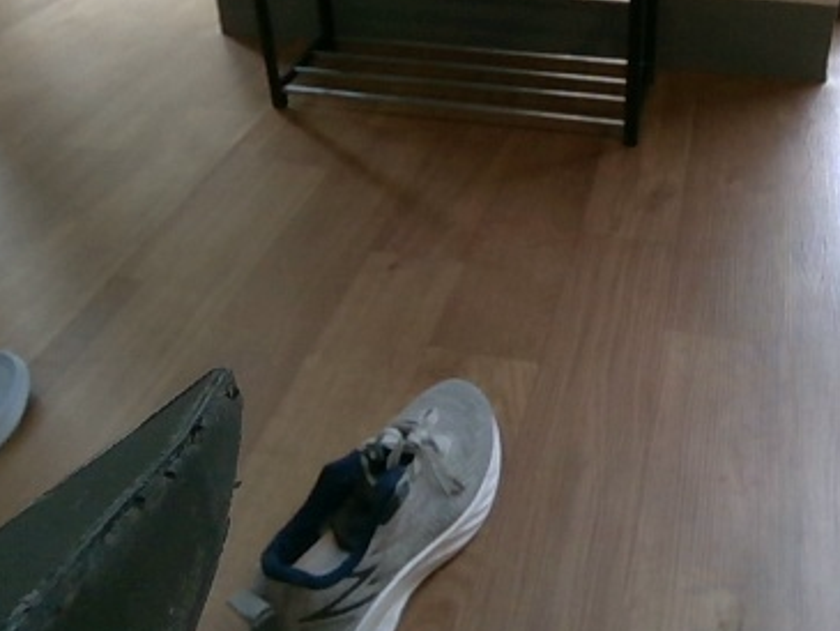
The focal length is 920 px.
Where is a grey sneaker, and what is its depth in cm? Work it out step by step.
Position in the image: (371, 542)
Edge pixels: (307, 500), (419, 585)
Apparent span = sqrt((419 - 307)**2 + (585 - 500)**2) = 141 px
Real span ~ 9.5 cm
Depth = focal length * real span / apparent span = 920 * 9.5 / 141 = 62.0 cm
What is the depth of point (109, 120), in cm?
124.6
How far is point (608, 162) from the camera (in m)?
1.145
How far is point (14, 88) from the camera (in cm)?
132.7
